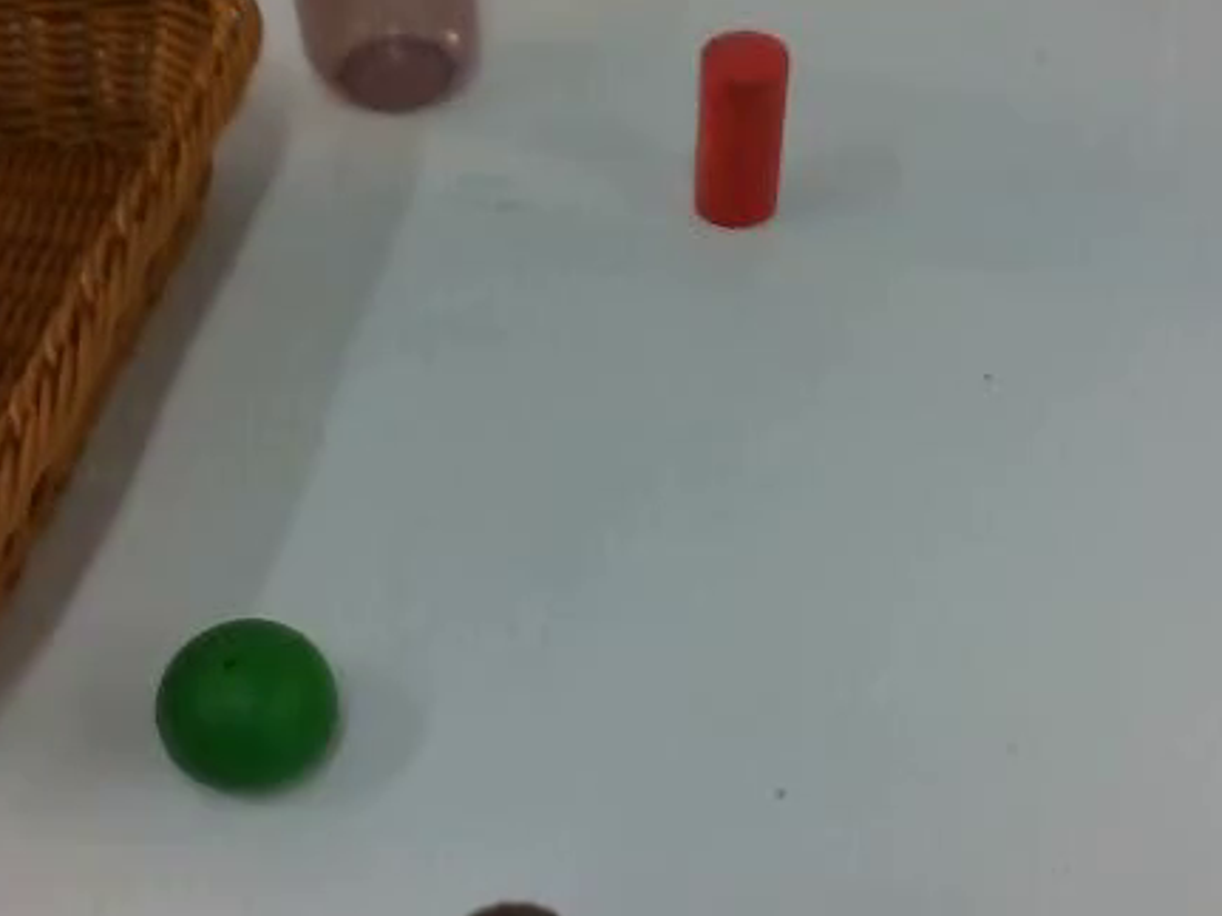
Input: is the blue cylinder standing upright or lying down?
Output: It's standing upright, but the cylinder is red, not blue.
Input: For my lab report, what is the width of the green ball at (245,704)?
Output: 4.4 centimeters
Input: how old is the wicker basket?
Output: Can't tell from a photo.
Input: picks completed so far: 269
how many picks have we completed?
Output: 269 picks
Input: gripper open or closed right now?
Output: Can't tell, the gripper's fingers aren't clearly visible in this view.
